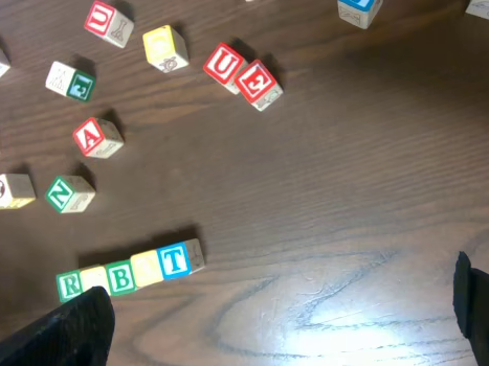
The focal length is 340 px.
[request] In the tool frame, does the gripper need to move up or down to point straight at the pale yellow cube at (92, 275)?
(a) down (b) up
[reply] (a)
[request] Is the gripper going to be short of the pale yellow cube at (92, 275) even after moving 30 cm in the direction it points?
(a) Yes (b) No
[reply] (b)
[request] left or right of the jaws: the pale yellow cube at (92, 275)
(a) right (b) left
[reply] (b)
